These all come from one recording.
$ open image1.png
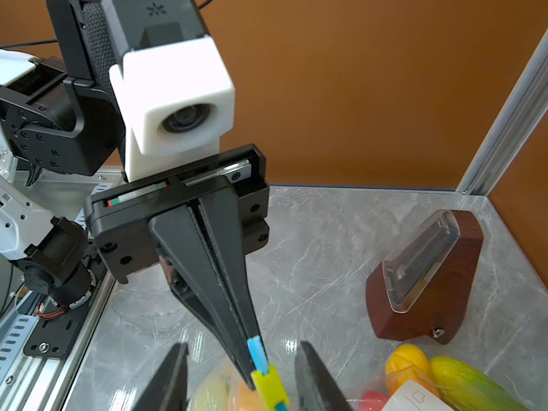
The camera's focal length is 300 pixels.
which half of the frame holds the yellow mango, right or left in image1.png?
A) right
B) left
A)
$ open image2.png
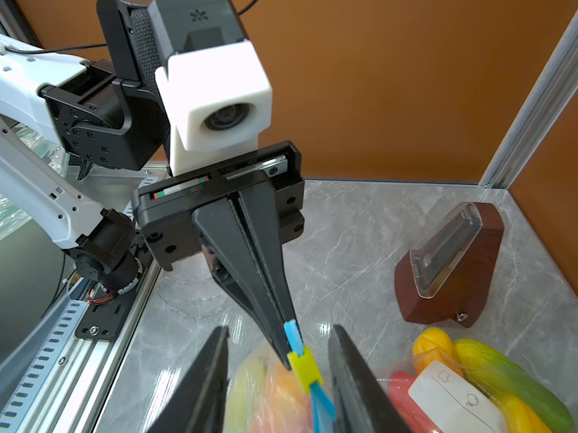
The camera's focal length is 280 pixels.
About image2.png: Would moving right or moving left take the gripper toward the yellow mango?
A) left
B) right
B)
